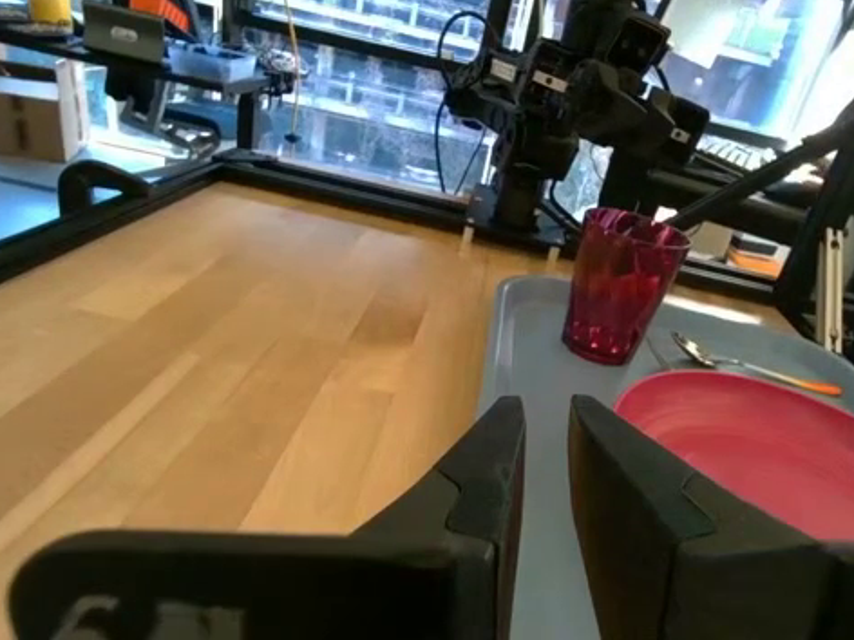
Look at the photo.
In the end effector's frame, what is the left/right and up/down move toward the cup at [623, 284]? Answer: Right: 9.4 cm / down: 7.6 cm
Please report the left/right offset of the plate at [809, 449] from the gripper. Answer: Right: 22.5 cm
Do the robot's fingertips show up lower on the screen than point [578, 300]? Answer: Yes
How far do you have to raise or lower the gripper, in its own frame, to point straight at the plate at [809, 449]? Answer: Down: 18.0 cm
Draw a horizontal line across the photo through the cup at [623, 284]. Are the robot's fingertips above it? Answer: No
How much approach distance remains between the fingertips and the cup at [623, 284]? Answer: Roughly 34.7 cm
